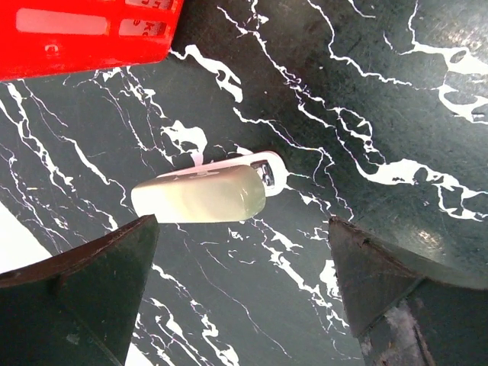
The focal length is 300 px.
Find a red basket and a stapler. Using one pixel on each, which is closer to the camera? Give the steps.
Red basket: pixel (84, 30), depth ≈ 12.6 cm
Stapler: pixel (203, 194), depth ≈ 16.7 cm
Compare the depths: 12.6 < 16.7
Closer to the camera: red basket
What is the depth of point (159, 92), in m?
0.22
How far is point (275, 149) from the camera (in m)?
0.20
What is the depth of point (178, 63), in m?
0.20
